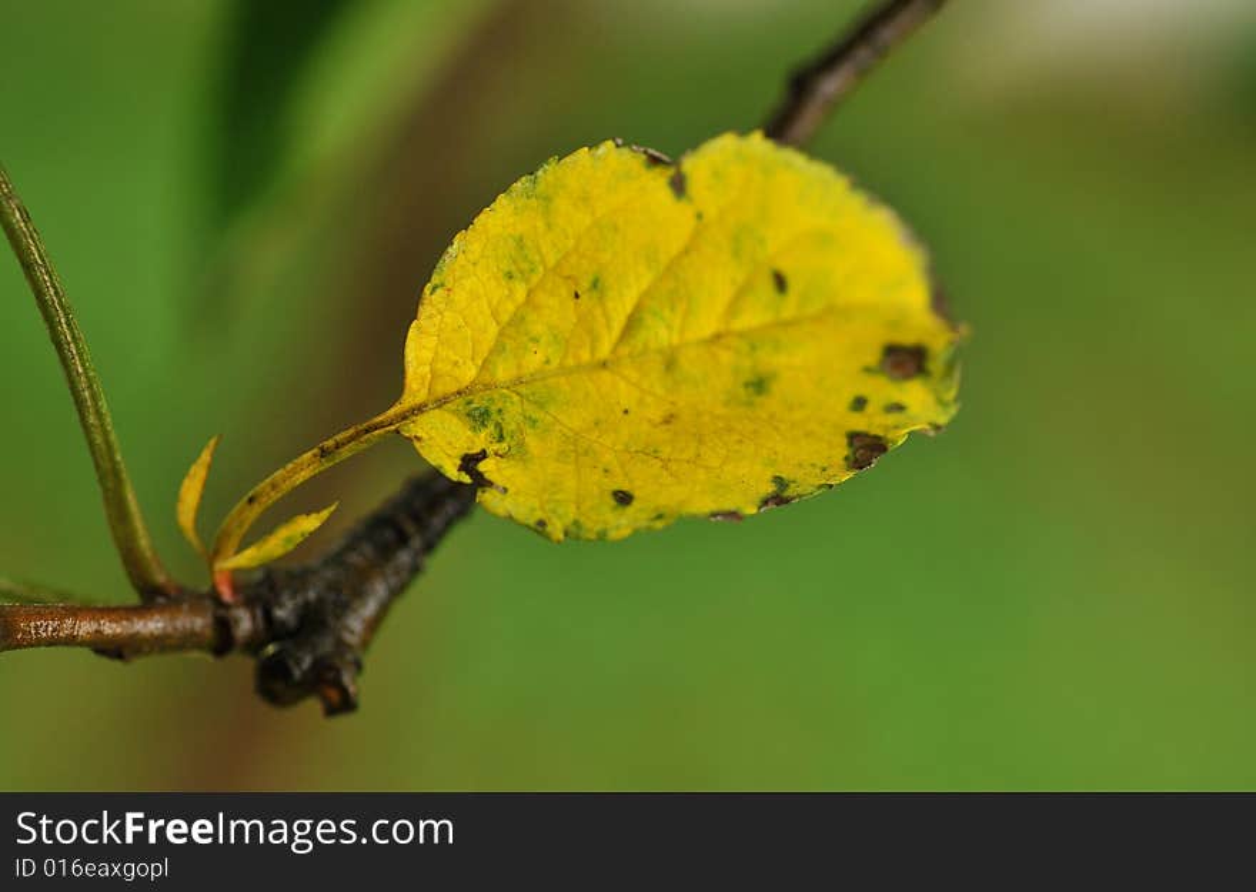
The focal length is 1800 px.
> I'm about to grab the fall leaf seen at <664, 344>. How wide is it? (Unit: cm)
2.4cm
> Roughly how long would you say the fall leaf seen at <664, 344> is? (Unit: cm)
4.7cm
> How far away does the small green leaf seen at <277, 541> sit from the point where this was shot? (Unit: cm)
12.4cm
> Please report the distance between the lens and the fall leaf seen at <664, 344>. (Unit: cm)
11.3cm
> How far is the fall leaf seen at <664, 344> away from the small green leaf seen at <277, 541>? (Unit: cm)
3.1cm
